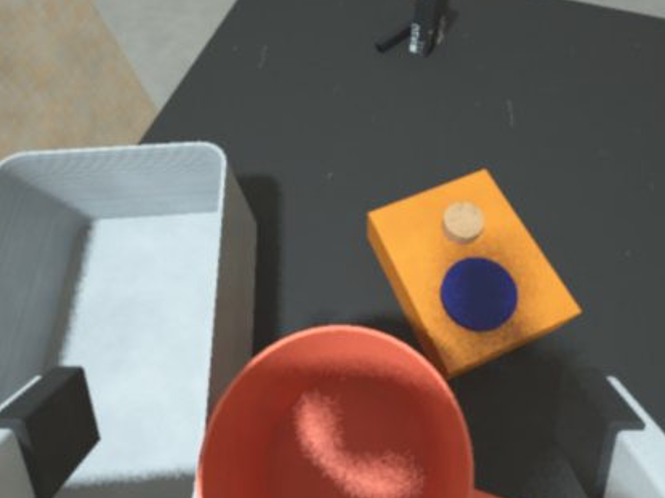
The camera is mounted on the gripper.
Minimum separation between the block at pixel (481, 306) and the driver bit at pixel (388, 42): 0.145 metres
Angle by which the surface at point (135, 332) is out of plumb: 90 deg
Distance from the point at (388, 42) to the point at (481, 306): 0.232 metres
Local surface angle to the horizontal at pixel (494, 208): 0 deg
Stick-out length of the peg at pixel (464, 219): 0.009 metres
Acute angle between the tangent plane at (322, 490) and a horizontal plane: 0 deg
